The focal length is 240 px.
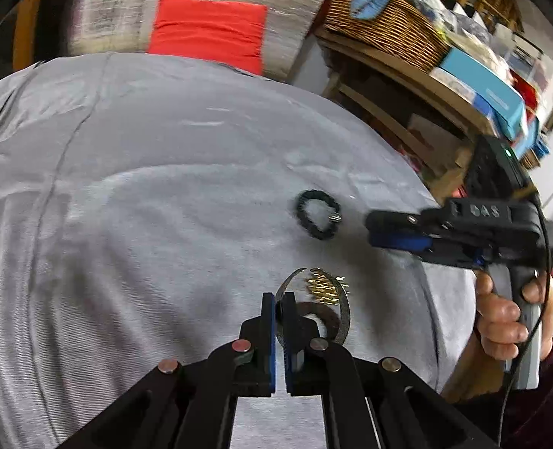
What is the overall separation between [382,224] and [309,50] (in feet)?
3.47

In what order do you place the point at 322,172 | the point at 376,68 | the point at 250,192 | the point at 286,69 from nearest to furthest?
the point at 250,192 < the point at 322,172 < the point at 376,68 < the point at 286,69

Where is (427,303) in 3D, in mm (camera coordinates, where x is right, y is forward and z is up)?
(174, 218, -88)

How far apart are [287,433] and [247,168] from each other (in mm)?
274

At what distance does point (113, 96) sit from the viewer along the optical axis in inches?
13.14

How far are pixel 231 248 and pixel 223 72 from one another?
1.844 ft

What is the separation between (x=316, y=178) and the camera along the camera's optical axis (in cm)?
31.6

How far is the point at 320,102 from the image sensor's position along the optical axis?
61.5 cm

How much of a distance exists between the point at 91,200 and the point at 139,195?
0.189ft

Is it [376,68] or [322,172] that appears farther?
[376,68]

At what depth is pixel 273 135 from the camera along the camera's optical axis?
36.0cm

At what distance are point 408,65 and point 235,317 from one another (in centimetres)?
72.4

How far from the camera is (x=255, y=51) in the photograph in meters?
0.65

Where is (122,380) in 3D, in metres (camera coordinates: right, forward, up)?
(-0.102, 0.104, -0.101)

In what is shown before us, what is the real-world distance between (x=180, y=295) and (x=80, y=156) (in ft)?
0.78

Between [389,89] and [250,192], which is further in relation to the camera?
[389,89]

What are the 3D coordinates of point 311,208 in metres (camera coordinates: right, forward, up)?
(0.039, 0.259, 0.018)

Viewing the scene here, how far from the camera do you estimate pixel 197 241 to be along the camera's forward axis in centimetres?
19.5

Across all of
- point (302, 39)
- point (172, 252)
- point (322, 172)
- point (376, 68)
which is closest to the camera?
point (172, 252)

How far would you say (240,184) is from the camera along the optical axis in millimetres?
256

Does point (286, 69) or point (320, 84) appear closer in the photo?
point (286, 69)

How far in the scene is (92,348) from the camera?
0.11 metres

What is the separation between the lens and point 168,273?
6.60 inches
